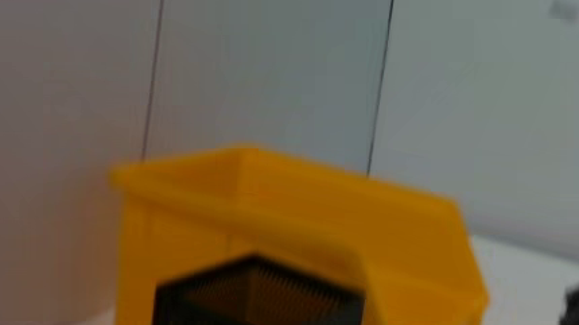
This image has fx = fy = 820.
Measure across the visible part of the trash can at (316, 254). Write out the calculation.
Actual size: about 23.3 cm
Edge pixels: (120, 247), (474, 261)
Apparent size = sqrt((474 - 120)^2 + (261 - 247)^2) = 354 px
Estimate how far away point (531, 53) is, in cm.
91.4
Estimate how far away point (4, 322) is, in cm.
51.5
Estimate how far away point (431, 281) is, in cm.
56.8
